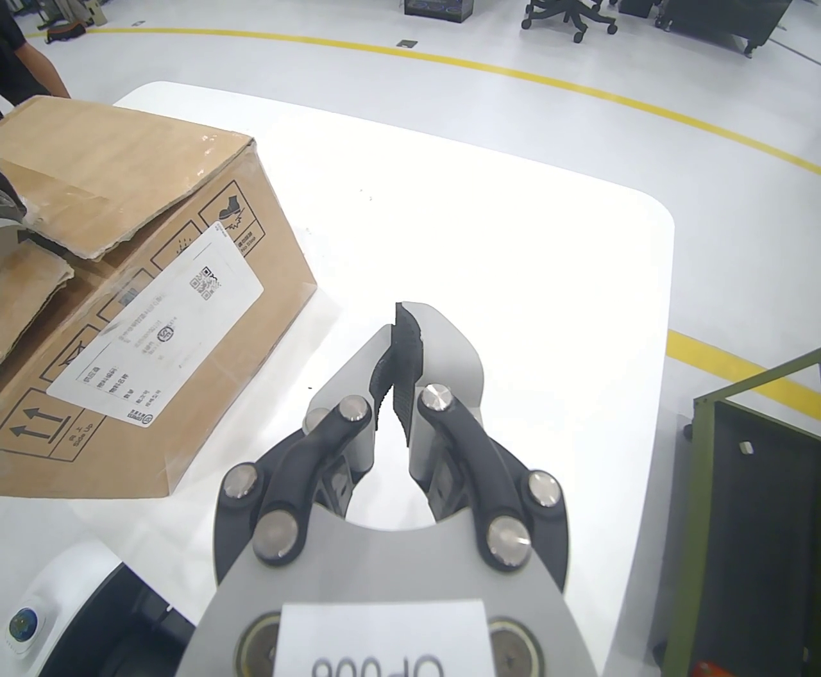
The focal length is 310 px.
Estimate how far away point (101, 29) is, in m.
2.592
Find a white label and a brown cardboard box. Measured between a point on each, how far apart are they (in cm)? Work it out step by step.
White label: pixel (129, 372), depth ~ 18.1 cm
Brown cardboard box: pixel (129, 189), depth ~ 16.9 cm
Gap across the image ~ 10.7 cm
Depth gap = 18.1 - 16.9 = 1.2 cm
Distance = sqrt(gap across the image**2 + depth gap**2) = sqrt(10.7**2 + 1.2**2) = 10.8 cm
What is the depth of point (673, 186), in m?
1.244
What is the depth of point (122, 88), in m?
1.877
